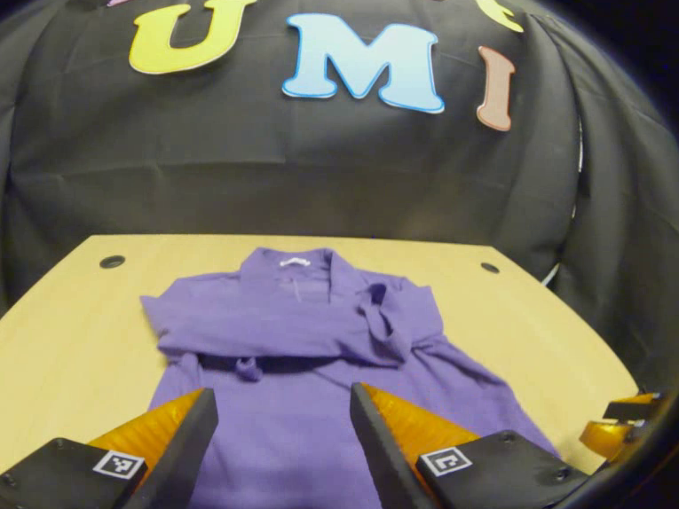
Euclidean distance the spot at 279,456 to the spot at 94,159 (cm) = 85.8
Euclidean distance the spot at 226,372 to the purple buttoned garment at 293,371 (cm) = 7.7
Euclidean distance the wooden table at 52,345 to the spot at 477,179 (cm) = 102.5
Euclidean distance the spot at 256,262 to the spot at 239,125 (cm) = 37.2
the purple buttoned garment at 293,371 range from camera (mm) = 293
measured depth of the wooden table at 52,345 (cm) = 21.9
